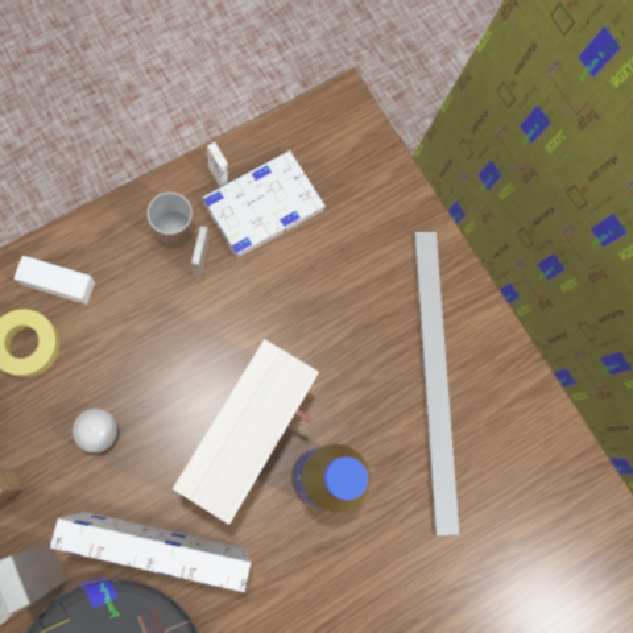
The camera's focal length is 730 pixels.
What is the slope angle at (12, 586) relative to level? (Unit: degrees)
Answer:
0 degrees.
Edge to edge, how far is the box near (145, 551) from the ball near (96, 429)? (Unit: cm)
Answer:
5.3 cm.
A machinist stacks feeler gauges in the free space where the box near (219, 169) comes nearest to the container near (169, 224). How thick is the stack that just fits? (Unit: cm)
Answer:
4.4 cm.
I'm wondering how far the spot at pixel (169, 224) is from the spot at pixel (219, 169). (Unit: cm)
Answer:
7.6 cm.
